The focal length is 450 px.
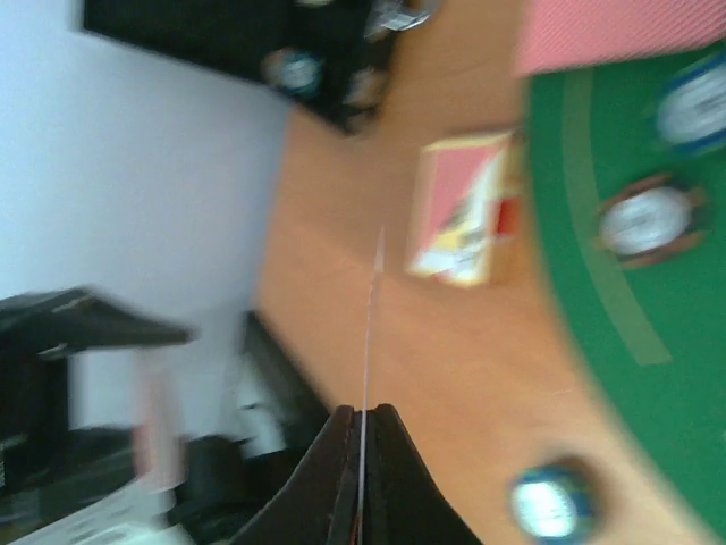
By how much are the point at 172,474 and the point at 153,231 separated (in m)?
0.455

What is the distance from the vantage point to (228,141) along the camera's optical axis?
23.62 inches

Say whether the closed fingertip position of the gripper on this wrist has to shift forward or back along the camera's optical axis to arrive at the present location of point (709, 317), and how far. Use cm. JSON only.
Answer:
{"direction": "forward", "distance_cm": 9.1}

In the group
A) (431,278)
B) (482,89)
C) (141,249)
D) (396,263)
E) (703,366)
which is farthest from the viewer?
(141,249)

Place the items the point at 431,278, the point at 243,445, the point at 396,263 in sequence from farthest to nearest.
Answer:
the point at 243,445 → the point at 396,263 → the point at 431,278

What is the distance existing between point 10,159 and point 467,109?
504mm

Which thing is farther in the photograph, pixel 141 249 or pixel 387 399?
pixel 141 249

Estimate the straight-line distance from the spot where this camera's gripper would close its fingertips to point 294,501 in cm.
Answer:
4.2

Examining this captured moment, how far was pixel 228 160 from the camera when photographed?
61.0 cm

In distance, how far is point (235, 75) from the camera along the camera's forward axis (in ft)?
1.760

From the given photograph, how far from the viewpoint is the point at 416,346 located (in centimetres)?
34.5

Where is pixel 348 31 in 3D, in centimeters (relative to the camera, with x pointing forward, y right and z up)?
(39.3, -1.3, 21.4)

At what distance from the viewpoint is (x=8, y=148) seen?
0.488m

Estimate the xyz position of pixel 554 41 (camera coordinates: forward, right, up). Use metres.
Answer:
(0.237, 0.103, 0.124)

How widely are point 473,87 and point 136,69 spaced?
0.419 m

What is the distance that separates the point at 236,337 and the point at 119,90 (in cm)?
38.2

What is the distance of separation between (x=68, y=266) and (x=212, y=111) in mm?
271

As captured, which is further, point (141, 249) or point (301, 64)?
point (141, 249)

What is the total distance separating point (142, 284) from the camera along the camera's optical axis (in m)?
0.620

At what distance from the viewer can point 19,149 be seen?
49.3cm

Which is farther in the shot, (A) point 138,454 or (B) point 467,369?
(B) point 467,369

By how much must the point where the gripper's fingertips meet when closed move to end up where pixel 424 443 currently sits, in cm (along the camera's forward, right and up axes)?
(23.9, 4.5, -9.6)

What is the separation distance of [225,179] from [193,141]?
65 mm

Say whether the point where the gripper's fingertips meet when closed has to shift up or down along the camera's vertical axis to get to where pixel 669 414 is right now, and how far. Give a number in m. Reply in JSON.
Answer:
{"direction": "down", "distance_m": 0.031}

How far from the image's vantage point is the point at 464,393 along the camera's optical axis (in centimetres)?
30.3

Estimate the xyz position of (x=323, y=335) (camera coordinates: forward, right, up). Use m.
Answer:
(0.468, -0.042, -0.067)

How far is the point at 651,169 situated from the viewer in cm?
20.6
